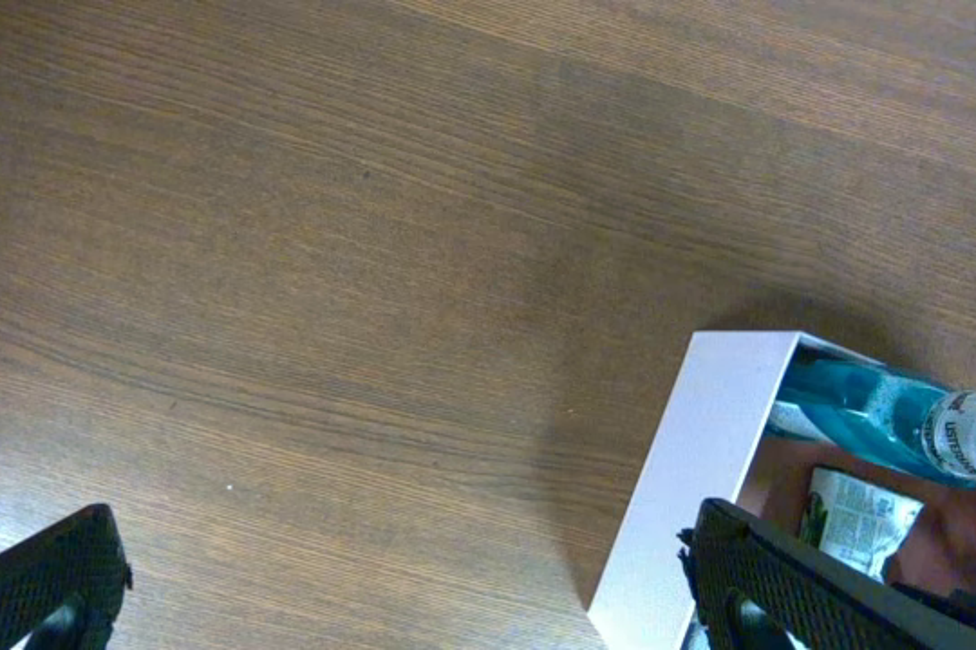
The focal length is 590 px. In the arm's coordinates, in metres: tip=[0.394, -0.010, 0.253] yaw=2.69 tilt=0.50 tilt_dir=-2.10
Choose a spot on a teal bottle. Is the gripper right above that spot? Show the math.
Teal bottle: at (910, 423)
Where the gripper would land: (391, 399)
Error right in the picture ~ 0.198 m
Error up in the picture ~ 0.005 m (measured in the arm's xy plane; from this camera angle, the point appears below the landing spot)
Picture right, in the arm's axes = (cos(yaw), sin(yaw)) = (cos(2.69), sin(2.69)) = (-0.900, 0.436)
Picture up, in the arm's axes = (-sin(yaw), cos(yaw)) = (-0.436, -0.900)
Move = error right * picture right + error up * picture up = 0.198 * (-0.900, 0.436) + 0.005 * (-0.436, -0.900) = (-0.180, 0.082) m
Goal = tip + move = (0.394, -0.010) + (-0.180, 0.082) = (0.214, 0.072) m
Distance to move = sqrt((-0.180)**2 + 0.082**2) = 0.198 m
Lined up (within 0.02 m)? 0.198 >= 0.02, so no
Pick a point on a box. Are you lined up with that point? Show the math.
Box: at (702, 454)
Where the gripper would land: (391, 399)
Error right in the picture ~ 0.163 m
Error up in the picture ~ -0.022 m
Picture right, in the arm's axes = (cos(yaw), sin(yaw)) = (cos(2.69), sin(2.69)) = (-0.900, 0.436)
Picture up, in the arm's axes = (-sin(yaw), cos(yaw)) = (-0.436, -0.900)
Move = error right * picture right + error up * picture up = 0.163 * (-0.900, 0.436) + (-0.022) * (-0.436, -0.900) = (-0.137, 0.091) m
Goal = tip + move = (0.394, -0.010) + (-0.137, 0.091) = (0.257, 0.081) m
Distance to move = sqrt((-0.137)**2 + 0.091**2) = 0.164 m
Lined up (within 0.02 m)? 0.164 >= 0.02, so no
